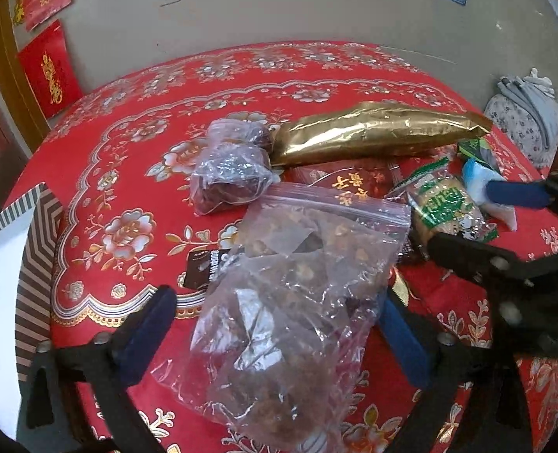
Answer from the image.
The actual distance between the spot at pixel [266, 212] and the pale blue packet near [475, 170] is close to 16.7 cm.
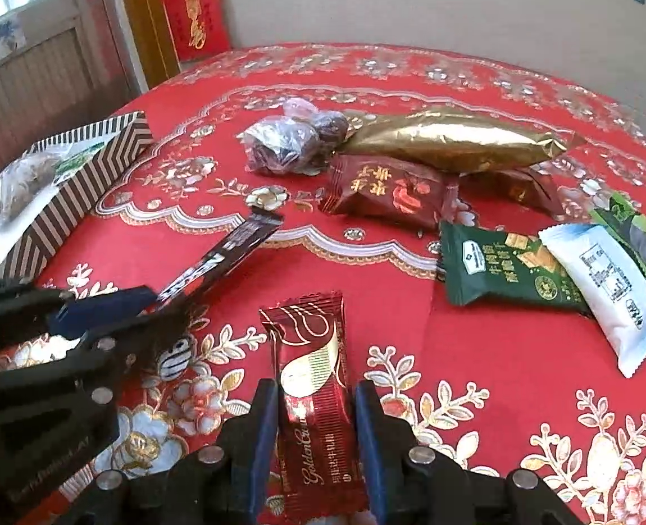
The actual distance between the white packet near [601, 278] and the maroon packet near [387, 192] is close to 10.0 cm.
